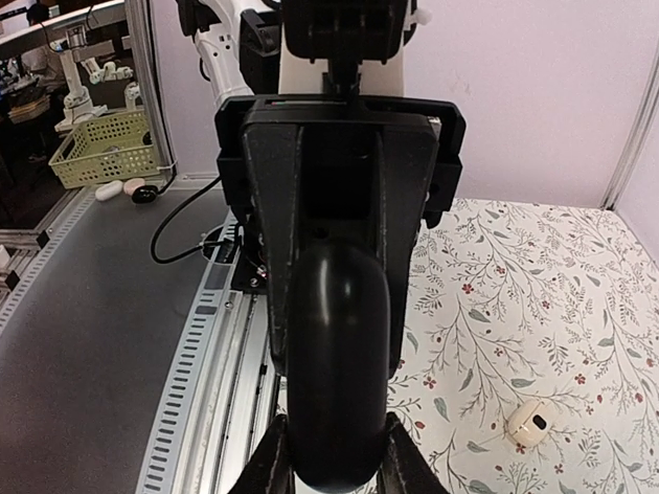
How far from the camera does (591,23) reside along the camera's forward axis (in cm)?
44.8

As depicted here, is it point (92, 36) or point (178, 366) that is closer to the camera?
point (178, 366)

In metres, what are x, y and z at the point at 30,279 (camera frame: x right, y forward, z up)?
(-0.528, 0.476, -0.059)

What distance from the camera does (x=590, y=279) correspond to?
0.487 m

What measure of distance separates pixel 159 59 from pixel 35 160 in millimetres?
3375

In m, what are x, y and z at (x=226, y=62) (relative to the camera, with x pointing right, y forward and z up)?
(-0.128, 0.389, 0.228)

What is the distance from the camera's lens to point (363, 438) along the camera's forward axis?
71 mm

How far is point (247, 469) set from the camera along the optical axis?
0.213 feet

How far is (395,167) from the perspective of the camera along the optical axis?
10.9cm

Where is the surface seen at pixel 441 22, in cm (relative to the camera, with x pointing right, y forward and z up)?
(18.9, 49.9, 37.8)

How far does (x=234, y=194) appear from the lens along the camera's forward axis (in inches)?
6.05

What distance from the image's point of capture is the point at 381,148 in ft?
0.369

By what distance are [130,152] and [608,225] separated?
1.038 meters

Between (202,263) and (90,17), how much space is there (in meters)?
0.585

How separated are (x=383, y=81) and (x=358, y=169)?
64mm

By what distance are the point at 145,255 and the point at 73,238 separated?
7.70 inches

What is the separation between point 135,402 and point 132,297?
16.9 cm

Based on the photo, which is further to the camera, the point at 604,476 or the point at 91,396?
the point at 91,396

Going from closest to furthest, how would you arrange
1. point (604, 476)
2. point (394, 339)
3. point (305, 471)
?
1. point (305, 471)
2. point (394, 339)
3. point (604, 476)

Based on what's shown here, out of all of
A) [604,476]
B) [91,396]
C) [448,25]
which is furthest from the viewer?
[448,25]

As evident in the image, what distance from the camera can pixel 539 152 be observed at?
0.642m

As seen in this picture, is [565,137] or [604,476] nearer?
[604,476]

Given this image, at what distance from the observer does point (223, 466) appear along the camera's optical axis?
30.1cm
